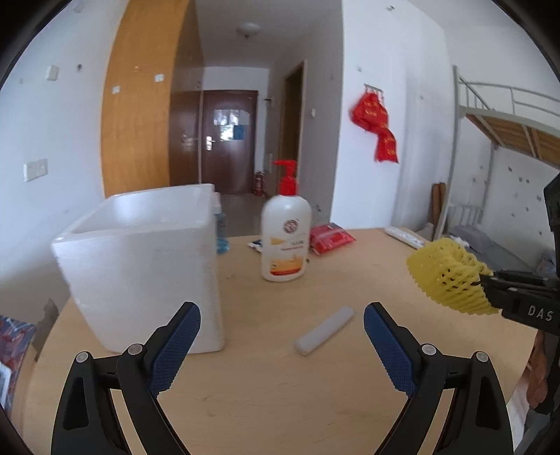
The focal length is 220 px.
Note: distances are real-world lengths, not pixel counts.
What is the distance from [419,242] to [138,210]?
2.118 ft

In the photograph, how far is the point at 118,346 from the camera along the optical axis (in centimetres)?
18.0

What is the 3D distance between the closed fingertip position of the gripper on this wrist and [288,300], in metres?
0.20

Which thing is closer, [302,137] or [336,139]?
[336,139]

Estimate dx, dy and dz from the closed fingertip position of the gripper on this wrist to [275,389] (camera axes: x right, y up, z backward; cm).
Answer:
(-0.6, -11.8, -5.8)

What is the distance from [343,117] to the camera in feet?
4.57

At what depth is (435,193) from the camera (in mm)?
1953

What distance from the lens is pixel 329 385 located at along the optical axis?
0.634 feet

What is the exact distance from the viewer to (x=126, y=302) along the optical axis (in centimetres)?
16.0

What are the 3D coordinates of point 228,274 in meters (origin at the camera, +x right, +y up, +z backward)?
(-0.094, -0.056, -0.377)

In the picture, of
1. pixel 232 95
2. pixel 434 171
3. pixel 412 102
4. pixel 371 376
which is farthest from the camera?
pixel 232 95

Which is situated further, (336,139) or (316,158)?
(316,158)

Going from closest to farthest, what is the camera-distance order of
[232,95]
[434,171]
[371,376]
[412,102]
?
1. [371,376]
2. [412,102]
3. [434,171]
4. [232,95]

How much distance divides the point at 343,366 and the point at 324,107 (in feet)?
6.37

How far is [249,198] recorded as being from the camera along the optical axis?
3.73 metres

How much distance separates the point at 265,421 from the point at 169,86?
1.72 metres

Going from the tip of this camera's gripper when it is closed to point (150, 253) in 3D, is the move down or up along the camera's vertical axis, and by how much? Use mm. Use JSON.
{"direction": "up", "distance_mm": 27}

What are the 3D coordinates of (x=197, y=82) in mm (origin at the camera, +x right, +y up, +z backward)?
(-1177, 2268, -2244)

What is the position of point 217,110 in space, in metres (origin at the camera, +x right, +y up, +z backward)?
(-1.134, 2.373, -3.205)

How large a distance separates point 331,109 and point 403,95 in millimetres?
767

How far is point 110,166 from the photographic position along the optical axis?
1147 mm

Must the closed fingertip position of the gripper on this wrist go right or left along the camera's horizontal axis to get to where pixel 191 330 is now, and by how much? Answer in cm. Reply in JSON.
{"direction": "left", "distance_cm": 4.4}

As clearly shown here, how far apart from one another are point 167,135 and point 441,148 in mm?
2689

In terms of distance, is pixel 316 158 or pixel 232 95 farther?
pixel 232 95

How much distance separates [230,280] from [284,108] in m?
2.90

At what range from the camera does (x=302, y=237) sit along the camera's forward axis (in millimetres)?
335

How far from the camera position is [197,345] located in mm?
207
